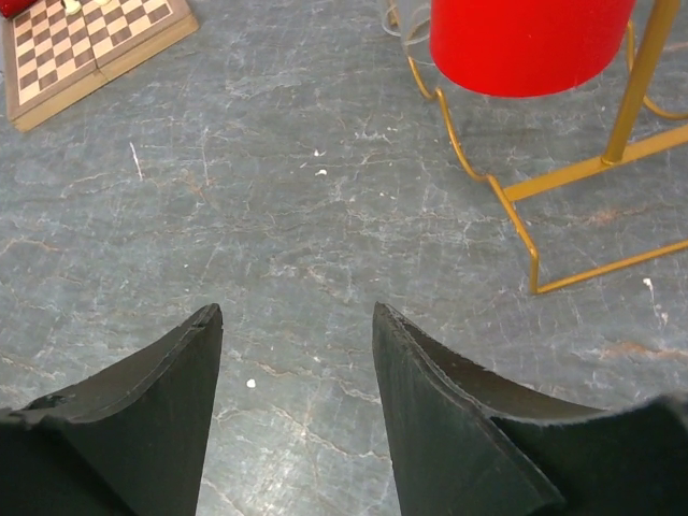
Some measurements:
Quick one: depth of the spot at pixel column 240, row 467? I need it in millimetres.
roughly 328 mm

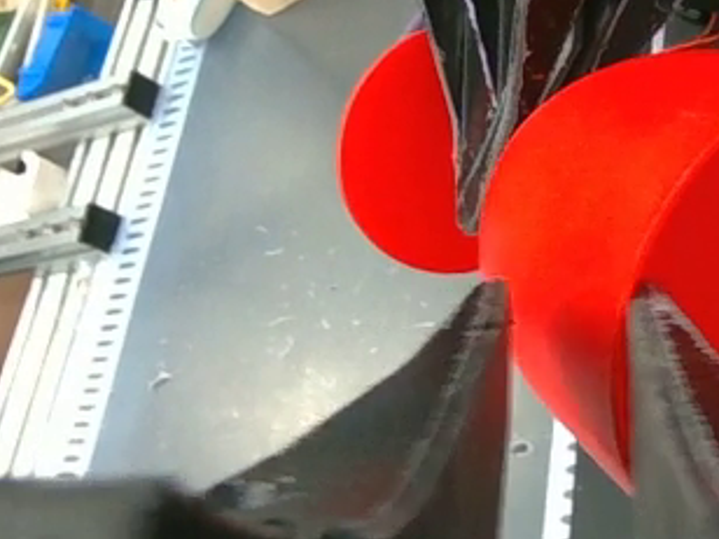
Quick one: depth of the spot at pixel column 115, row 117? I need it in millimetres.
roughly 800 mm

